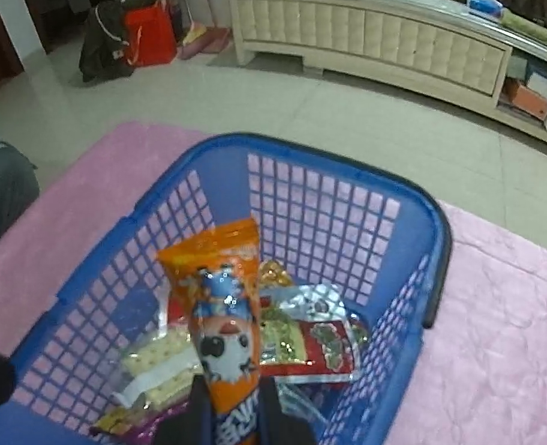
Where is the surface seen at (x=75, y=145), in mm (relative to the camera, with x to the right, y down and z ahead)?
(-783, -346, 1317)

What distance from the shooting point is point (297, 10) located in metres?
1.319

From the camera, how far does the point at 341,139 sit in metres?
1.202

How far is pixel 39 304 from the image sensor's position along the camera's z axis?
0.313m

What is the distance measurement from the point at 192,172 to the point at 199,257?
0.139 meters

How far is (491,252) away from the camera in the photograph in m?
0.337

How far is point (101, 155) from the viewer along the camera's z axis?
473mm

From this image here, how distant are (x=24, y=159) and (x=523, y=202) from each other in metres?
1.392

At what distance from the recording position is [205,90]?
58.35 inches

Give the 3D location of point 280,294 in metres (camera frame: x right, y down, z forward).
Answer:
(0.006, 0.055, 0.276)

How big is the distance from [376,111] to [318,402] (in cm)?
125.9

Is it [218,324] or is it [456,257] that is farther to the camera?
[456,257]

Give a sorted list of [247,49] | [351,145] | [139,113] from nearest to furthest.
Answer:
[351,145], [139,113], [247,49]

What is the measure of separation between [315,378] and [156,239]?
14.1cm

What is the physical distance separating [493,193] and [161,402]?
3.853ft

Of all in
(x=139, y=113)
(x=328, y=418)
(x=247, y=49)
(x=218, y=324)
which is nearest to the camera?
(x=218, y=324)

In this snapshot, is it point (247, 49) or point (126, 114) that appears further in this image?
point (247, 49)

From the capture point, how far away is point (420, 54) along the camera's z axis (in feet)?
4.097

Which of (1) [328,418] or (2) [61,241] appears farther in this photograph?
(2) [61,241]

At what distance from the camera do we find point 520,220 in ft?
3.174

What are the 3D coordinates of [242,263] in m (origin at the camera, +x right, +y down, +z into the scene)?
(-0.010, 0.014, 0.121)

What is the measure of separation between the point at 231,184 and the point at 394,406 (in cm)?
19.3

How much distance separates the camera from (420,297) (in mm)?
167
